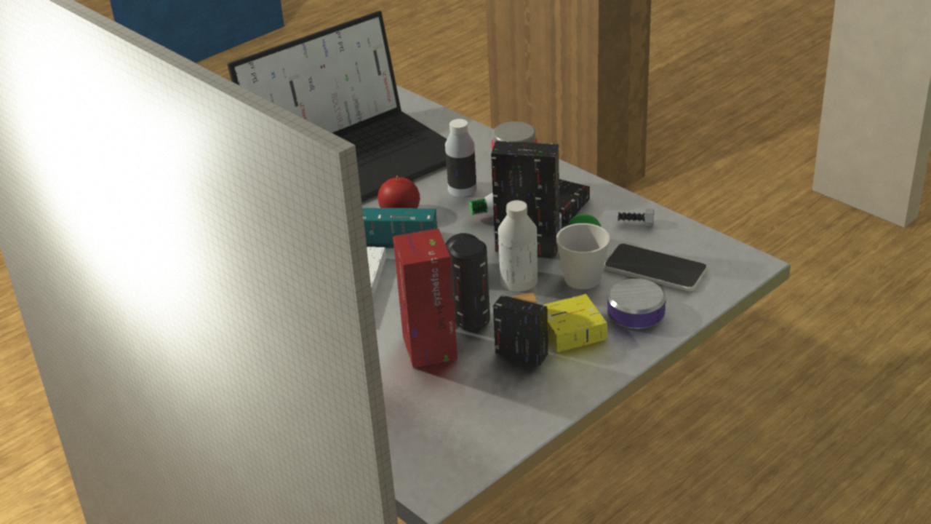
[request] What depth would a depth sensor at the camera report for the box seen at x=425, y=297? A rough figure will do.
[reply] Approx. 1.8 m.
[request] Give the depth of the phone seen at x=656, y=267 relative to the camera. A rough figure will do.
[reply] Approx. 2.0 m.
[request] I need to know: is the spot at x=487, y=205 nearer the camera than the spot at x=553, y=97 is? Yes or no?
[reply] Yes.
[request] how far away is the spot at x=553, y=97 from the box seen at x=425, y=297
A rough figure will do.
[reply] Approx. 1.8 m.
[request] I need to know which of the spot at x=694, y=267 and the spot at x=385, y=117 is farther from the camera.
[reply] The spot at x=385, y=117.
